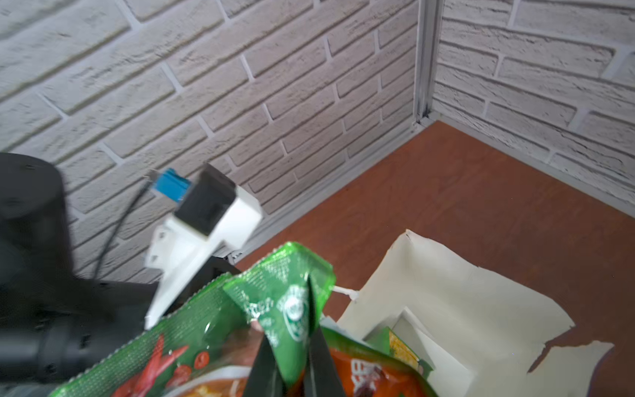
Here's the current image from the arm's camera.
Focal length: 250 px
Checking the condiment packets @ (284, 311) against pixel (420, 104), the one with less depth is the condiment packets @ (284, 311).
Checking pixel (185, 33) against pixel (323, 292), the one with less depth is pixel (323, 292).
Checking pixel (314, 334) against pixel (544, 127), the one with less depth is pixel (314, 334).
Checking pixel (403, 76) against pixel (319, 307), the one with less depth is pixel (319, 307).
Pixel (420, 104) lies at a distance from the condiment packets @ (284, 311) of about 72.5cm.
